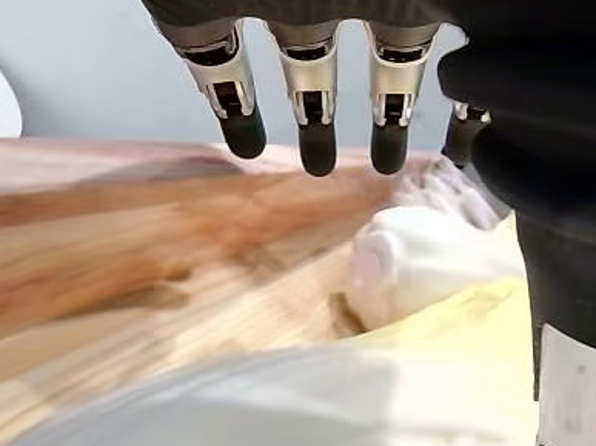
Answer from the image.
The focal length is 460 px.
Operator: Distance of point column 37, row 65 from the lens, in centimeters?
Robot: 74.6 centimeters.
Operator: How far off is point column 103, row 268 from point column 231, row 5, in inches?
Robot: 4.3 inches.
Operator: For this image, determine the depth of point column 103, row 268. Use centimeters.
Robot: 17.2 centimeters.
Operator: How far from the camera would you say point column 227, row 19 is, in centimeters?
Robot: 10.9 centimeters.
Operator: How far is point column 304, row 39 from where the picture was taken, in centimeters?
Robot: 14.0 centimeters.
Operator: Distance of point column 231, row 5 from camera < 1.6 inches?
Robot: No.
